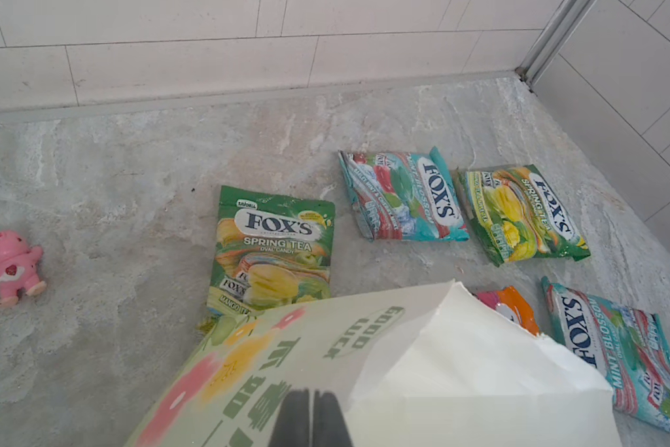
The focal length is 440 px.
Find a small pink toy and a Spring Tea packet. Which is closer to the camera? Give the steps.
Small pink toy: pixel (10, 256), depth: about 39.9 cm
Spring Tea packet: pixel (272, 243), depth: about 47.1 cm
Compare the depths: 39.9 < 47.1
Closer: small pink toy
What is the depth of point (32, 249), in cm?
43.0
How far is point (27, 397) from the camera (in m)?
0.361
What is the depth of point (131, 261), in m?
0.451
